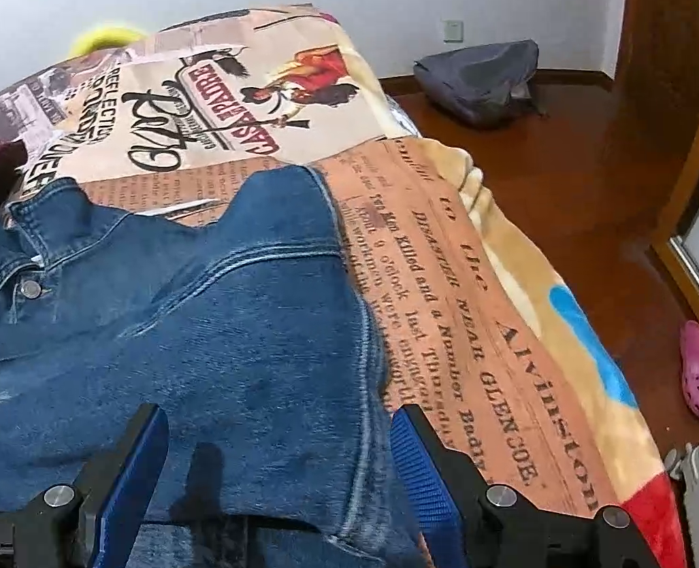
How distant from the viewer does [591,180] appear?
1181 millimetres

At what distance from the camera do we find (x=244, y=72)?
554 mm

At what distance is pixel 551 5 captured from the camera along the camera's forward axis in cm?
131.4

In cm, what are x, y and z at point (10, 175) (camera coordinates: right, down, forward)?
(-37.8, -13.5, 35.3)

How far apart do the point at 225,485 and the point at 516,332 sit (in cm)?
17.4

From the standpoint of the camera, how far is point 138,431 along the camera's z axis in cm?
8.8

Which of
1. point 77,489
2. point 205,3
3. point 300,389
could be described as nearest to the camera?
point 77,489

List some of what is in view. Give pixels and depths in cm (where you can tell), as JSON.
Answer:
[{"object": "denim jacket", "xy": [167, 349]}, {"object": "blanket", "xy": [480, 294], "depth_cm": 24.1}]

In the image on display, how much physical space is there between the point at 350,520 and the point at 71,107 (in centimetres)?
70.9

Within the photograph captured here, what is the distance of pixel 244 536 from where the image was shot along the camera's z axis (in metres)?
0.12

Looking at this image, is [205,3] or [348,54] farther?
[205,3]

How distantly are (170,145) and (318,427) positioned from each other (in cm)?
40.8

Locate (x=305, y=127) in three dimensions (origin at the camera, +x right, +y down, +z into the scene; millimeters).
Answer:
(-48, -188, 478)

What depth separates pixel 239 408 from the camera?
140mm

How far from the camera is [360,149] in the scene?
0.36m

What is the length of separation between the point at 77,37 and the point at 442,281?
1.50 meters

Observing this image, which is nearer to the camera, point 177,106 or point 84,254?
point 84,254

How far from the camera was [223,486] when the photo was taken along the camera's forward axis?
0.12 m
